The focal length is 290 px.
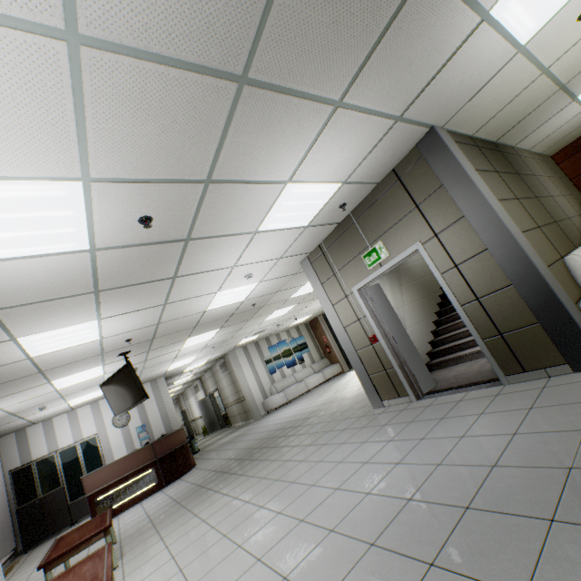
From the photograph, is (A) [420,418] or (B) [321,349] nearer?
(A) [420,418]

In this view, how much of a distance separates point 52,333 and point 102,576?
10.8 ft

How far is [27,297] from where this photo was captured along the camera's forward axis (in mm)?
3260

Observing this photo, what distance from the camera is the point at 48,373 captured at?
18.9ft

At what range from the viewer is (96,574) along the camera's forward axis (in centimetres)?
239

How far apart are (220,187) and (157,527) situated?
213 inches

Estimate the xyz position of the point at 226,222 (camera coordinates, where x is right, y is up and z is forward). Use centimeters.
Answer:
(-81, 85, 366)

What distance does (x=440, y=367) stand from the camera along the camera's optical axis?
617 centimetres

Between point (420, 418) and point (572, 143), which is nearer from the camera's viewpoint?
point (420, 418)

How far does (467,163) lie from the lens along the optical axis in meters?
3.67

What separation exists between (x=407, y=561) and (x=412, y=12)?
378 cm

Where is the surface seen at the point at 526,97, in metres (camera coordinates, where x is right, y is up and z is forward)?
(3.35, 2.73, 4.12)

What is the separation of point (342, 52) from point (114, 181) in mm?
2072

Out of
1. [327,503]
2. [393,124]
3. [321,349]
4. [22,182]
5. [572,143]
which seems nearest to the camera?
[22,182]

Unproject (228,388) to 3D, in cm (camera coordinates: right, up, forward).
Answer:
(-317, -497, 1479)

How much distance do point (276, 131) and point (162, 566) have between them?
4788mm

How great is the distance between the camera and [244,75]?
2.07m

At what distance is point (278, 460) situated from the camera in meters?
5.21

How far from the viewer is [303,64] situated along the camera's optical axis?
7.13 ft

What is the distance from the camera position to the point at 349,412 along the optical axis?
6.20 meters

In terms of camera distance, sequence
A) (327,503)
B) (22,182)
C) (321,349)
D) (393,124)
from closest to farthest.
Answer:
(22,182)
(327,503)
(393,124)
(321,349)

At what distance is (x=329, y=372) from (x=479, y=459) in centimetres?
1263

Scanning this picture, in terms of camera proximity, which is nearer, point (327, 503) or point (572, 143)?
point (327, 503)
